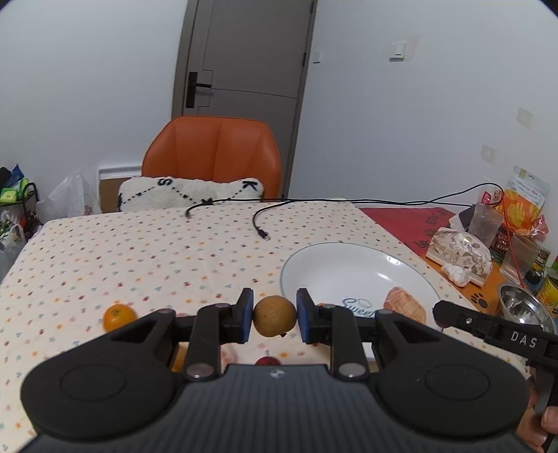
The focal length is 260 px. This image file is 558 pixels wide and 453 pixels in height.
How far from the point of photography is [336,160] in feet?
4.692

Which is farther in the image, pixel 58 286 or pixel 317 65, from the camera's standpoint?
pixel 317 65

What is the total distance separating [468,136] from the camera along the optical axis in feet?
2.276

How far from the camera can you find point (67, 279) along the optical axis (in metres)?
0.262

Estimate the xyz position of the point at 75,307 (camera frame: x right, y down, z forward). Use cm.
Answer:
(-23.8, 8.8, 22.8)

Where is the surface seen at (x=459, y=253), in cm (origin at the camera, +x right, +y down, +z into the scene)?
(34.3, 3.8, 40.1)

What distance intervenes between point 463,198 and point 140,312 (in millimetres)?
992

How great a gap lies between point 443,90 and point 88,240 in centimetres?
118.1

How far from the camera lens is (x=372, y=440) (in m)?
0.035

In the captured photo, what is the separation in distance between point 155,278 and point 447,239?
1.629 ft

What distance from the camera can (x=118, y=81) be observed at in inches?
45.52

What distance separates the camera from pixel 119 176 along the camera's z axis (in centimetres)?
137.1

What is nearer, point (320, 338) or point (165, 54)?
point (320, 338)

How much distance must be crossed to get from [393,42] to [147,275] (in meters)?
1.332

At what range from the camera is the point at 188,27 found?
1144 millimetres

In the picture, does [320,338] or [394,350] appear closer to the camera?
[394,350]

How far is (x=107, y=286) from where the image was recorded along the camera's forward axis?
0.899ft

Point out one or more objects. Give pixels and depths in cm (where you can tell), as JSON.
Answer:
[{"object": "orange chair", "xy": [213, 157], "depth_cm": 87.4}, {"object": "white plate", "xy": [324, 265], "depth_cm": 35.0}, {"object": "peeled pinkish segment", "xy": [405, 303], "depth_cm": 27.4}, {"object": "round brown fruit", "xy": [274, 315], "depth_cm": 13.0}, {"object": "wrapped package", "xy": [460, 249], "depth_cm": 39.9}, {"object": "small red fruit", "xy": [267, 360]}]
